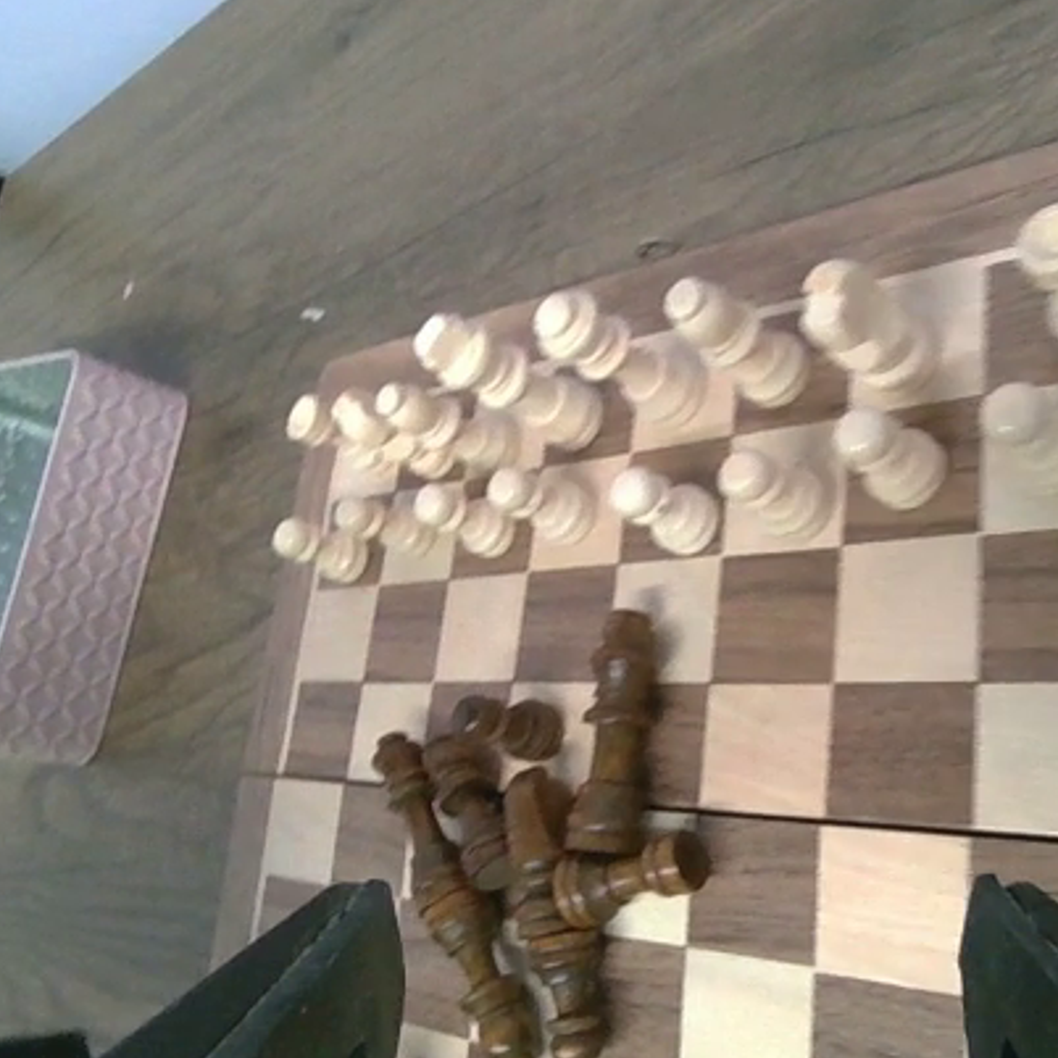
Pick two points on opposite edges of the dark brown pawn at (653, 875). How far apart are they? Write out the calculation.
True size: about 3.4 cm
Edge pixels: (557, 898), (709, 863)
Apparent size = sqrt((709 - 557)^2 + (898 - 863)^2) = 156 px
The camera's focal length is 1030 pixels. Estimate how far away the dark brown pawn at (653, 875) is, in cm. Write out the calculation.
Distance from the camera = focal length * true size / apparent size = 1030 * 3.4 / 156 = 22.4 cm
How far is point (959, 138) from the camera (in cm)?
26.0
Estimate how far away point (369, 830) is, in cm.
28.6
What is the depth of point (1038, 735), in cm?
18.7
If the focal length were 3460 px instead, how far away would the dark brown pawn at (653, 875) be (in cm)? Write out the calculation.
Distance from the camera = focal length * true size / apparent size = 3460 * 3.4 / 156 = 75.4 cm
